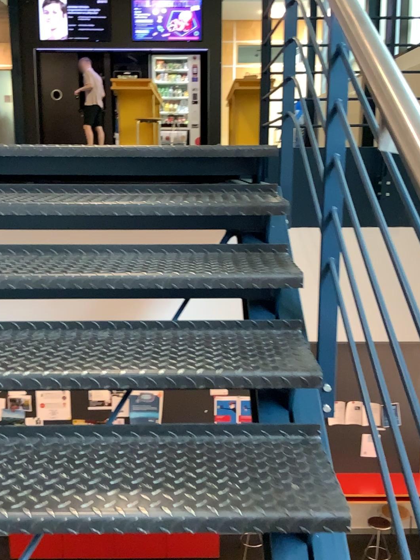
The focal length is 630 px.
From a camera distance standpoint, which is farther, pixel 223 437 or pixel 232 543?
pixel 223 437

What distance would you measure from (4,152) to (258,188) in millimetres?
922

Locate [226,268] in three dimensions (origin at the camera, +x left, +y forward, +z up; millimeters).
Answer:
(-46, 1759, 32)

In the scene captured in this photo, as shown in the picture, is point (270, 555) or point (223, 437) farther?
point (223, 437)

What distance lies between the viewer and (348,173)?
5.14ft

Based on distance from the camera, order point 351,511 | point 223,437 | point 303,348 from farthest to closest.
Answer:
point 303,348 > point 223,437 > point 351,511

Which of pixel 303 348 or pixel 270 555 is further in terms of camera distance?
pixel 303 348

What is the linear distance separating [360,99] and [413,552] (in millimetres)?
1036

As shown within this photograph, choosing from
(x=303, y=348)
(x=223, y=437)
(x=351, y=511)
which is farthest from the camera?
(x=303, y=348)

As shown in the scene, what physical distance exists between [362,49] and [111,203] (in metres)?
1.39

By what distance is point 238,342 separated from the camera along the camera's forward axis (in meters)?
1.62

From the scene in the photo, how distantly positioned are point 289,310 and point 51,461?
799 millimetres

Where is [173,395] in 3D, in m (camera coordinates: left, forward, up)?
(0.11, 1.85, -0.34)

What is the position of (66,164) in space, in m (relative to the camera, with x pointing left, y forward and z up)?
(0.52, 2.29, 0.42)

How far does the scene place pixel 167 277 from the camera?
1742mm

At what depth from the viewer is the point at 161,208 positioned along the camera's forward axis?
2.10 m

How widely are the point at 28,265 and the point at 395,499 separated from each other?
45.6 inches

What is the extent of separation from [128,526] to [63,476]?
209 millimetres

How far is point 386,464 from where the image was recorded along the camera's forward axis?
1.19 metres

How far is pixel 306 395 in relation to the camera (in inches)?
60.9

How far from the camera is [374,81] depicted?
77 cm

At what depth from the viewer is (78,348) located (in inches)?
62.0

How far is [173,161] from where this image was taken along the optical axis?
2311mm
